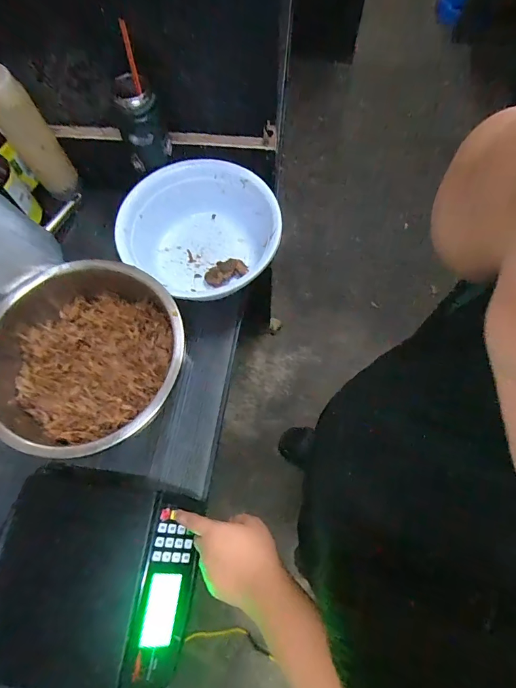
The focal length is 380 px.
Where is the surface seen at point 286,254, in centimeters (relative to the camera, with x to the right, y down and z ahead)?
(10.3, -32.8, 138.8)

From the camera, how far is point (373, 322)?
1.388 m

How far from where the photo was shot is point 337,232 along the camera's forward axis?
1.375m

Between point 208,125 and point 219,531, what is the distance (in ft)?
2.041

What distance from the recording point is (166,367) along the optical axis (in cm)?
54.0

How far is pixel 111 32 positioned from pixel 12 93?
0.567 feet

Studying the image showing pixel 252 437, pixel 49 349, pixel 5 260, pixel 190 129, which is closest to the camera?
pixel 5 260

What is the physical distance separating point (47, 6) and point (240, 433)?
1087mm

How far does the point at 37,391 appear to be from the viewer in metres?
0.543

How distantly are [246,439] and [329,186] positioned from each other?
0.935 m

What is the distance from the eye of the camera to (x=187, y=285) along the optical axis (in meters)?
0.662

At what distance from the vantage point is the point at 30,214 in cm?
66.5

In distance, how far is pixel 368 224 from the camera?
4.485 feet

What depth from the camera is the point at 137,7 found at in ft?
1.610

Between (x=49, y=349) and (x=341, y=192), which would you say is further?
(x=341, y=192)

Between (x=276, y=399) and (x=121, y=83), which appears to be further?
(x=276, y=399)

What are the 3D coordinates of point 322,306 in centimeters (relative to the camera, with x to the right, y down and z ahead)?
(23.8, -14.0, 141.3)

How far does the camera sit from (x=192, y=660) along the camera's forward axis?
104.1 cm

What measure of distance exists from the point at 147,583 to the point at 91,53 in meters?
0.724

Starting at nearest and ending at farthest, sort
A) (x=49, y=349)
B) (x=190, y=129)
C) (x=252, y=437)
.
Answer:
1. (x=49, y=349)
2. (x=190, y=129)
3. (x=252, y=437)

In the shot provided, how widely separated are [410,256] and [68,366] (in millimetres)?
1192

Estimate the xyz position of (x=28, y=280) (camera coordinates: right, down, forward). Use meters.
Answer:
(-0.329, -0.091, 0.545)

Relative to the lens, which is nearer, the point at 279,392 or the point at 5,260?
the point at 5,260
